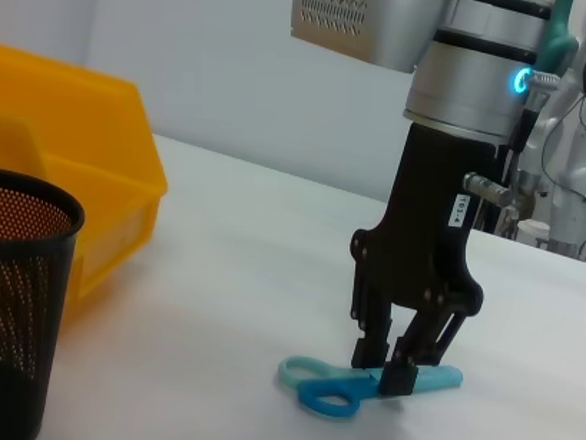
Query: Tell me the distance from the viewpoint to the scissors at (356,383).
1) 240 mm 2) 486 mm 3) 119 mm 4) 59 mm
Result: 2
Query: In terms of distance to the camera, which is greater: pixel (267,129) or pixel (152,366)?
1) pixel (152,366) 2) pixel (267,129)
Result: 2
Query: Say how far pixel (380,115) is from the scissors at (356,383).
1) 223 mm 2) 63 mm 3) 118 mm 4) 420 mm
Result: 4
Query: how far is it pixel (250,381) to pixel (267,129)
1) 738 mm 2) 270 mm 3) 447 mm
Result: 3
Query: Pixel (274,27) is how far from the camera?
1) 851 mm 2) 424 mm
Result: 1
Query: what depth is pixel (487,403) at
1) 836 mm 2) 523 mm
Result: 2
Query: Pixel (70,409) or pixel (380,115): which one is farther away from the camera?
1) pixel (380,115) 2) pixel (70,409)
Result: 1
